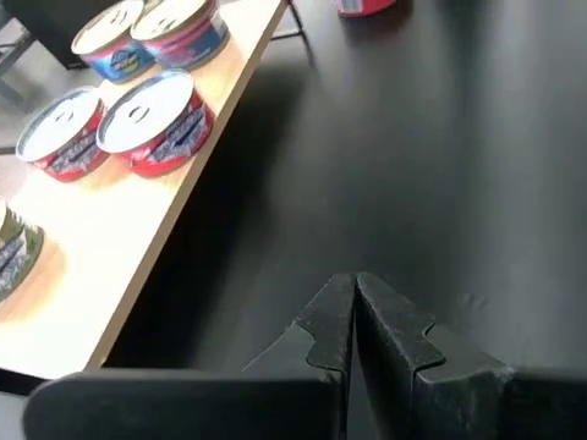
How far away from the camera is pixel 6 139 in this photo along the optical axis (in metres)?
2.84

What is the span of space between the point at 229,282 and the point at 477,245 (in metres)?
0.16

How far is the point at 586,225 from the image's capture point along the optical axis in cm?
20.4

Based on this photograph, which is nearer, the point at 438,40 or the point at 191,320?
the point at 191,320

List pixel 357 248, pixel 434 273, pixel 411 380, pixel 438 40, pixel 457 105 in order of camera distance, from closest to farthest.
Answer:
pixel 411 380
pixel 434 273
pixel 357 248
pixel 457 105
pixel 438 40

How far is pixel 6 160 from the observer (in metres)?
2.60

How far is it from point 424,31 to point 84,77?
314.2cm

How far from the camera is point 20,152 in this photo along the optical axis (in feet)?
1.18

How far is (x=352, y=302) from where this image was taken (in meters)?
0.08

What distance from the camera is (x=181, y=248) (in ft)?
1.05

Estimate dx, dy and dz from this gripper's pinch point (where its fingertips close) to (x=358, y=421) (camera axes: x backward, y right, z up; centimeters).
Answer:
(-8.8, 1.5, -8.1)

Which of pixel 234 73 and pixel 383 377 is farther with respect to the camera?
pixel 234 73

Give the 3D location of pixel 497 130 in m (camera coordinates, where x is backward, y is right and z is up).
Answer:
(-0.262, 0.139, 0.062)

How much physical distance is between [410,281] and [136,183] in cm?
22.2

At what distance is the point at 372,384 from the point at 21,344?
0.26m

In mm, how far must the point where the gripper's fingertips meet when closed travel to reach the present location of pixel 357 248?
147

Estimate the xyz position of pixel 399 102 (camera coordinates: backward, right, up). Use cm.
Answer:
(-31.6, 8.6, 9.5)

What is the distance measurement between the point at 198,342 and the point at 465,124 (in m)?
0.24

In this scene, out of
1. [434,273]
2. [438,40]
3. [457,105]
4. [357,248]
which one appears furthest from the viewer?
[438,40]

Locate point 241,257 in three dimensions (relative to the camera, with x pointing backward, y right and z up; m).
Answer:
(-0.289, -0.037, -0.027)

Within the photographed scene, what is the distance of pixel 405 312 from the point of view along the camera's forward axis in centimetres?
7.8

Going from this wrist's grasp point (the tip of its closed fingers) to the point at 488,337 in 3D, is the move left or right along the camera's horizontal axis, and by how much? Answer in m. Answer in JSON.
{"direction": "right", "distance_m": 0.081}

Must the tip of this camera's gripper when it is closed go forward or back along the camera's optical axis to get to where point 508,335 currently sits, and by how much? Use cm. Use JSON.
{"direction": "forward", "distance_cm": 8.1}

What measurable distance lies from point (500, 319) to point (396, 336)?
0.16m

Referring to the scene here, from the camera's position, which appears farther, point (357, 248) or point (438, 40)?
point (438, 40)

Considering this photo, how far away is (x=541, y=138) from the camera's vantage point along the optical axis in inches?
9.62

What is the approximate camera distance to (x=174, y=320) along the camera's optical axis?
0.921 ft
